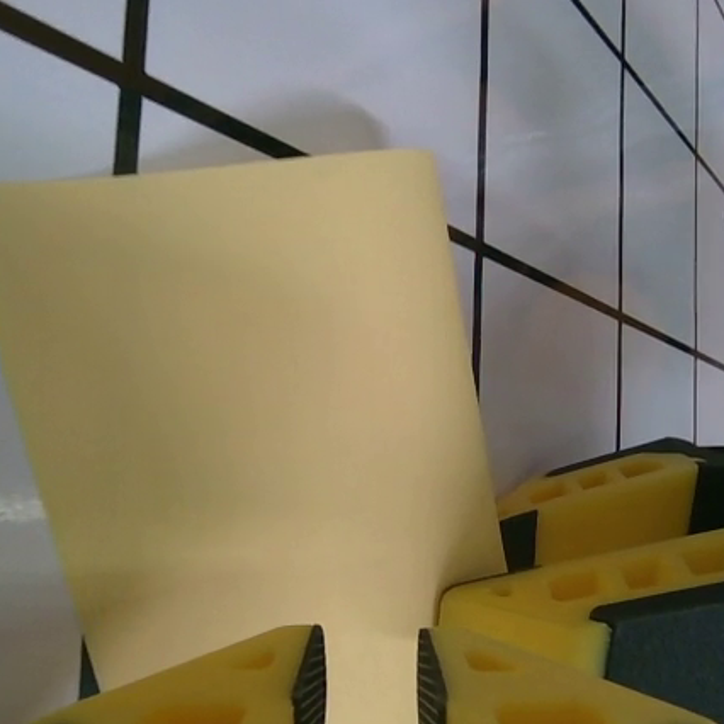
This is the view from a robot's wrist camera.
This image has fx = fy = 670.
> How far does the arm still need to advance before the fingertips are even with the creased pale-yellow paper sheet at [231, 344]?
3.7cm
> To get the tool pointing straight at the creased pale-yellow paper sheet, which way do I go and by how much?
left by 2.4cm, then up by 3.2cm
